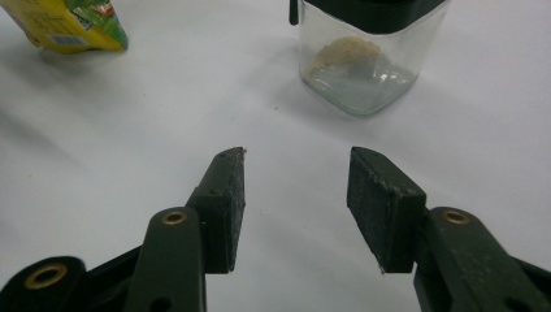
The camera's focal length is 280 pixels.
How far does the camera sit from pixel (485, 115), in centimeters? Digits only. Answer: 18.6
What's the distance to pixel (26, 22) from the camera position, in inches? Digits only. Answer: 9.3
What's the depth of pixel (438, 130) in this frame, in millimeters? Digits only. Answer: 183
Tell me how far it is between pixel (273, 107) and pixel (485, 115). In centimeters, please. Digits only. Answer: 14.3
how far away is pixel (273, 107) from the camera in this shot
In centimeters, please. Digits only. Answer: 20.8
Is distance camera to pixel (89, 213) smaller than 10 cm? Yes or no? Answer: no
